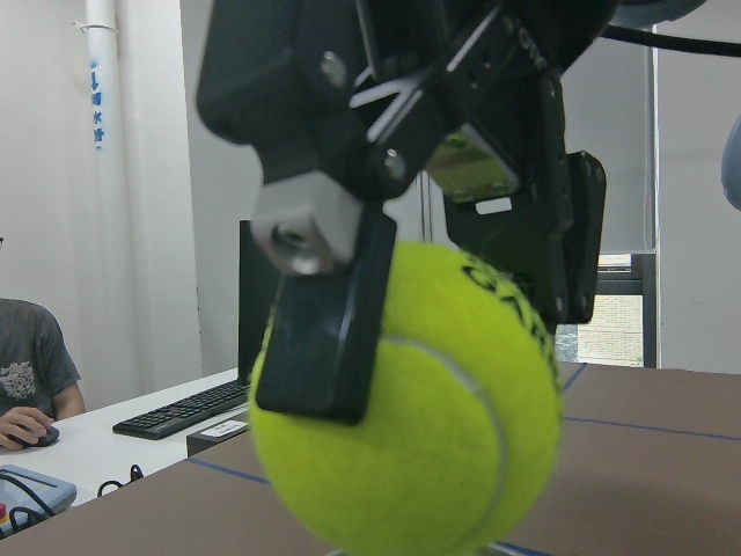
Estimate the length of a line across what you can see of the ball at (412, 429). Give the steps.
Actual size: about 6.6 cm
Opposite edges: (315, 533), (529, 307)
Size in the image = sqrt((529 - 315)^2 + (533 - 307)^2) = 311 px
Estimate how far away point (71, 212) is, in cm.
242.5
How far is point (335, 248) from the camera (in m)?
0.09
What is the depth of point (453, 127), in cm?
11.7
